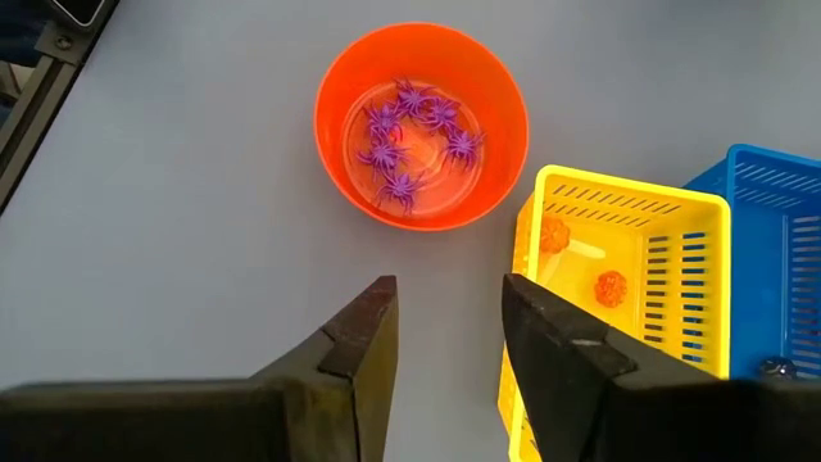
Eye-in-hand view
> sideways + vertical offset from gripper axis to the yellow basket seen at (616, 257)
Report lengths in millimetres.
Right 126 millimetres / down 56 millimetres
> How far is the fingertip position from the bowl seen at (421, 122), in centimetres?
17.9 centimetres
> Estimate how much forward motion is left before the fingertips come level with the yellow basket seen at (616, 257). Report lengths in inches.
6.1 inches
